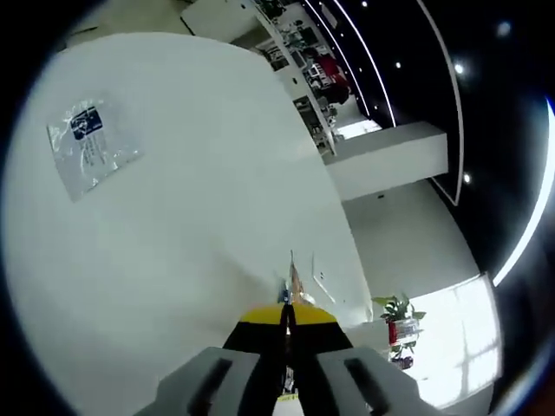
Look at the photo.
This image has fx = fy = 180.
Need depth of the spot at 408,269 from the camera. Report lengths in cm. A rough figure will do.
212 centimeters.
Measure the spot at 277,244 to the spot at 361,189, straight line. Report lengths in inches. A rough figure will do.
105 inches.
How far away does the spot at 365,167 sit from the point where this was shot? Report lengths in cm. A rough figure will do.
234 centimeters.
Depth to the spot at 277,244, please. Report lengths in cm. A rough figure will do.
23 centimeters.
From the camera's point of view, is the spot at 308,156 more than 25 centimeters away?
Yes.
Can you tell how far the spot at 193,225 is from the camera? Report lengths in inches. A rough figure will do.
5 inches.
